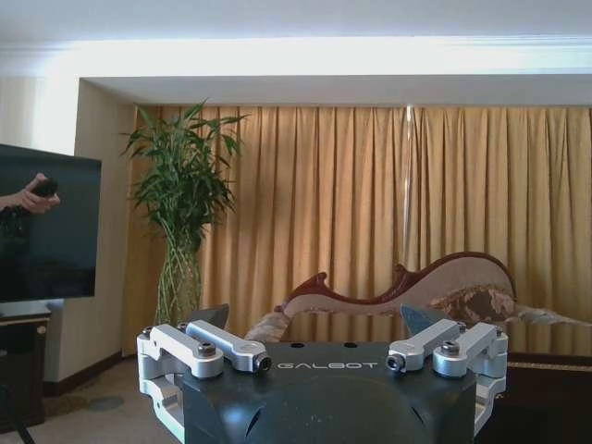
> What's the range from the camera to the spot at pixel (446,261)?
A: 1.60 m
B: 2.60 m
B: 2.60 m
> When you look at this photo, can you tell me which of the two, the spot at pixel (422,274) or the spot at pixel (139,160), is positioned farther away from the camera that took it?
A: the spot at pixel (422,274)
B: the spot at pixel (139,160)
B: the spot at pixel (139,160)
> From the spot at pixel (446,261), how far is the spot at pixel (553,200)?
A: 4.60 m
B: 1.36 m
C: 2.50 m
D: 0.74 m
B: 1.36 m
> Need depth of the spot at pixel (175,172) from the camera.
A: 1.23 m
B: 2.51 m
B: 2.51 m
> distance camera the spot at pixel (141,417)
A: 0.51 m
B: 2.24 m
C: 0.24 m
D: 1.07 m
B: 2.24 m
